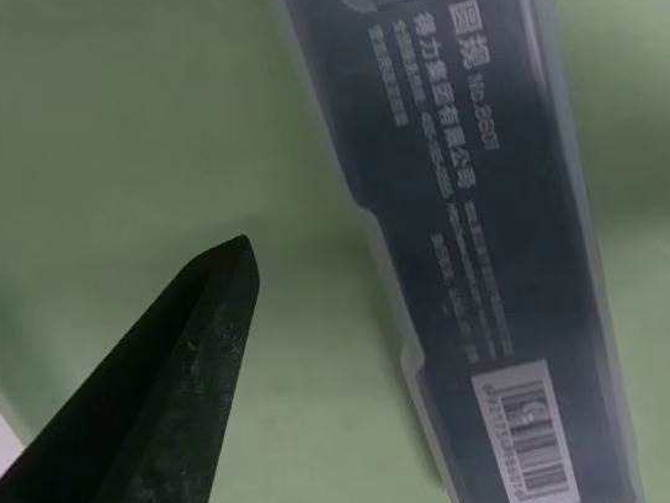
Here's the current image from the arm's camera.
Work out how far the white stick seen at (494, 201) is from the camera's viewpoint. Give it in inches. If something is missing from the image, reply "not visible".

not visible

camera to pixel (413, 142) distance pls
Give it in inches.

Roughly 4.5 inches from the viewpoint.

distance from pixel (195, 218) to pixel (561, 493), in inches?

3.2 inches

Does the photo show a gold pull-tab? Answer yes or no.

No.

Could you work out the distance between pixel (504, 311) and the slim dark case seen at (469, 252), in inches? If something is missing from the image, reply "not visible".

The distance is about 0.5 inches.

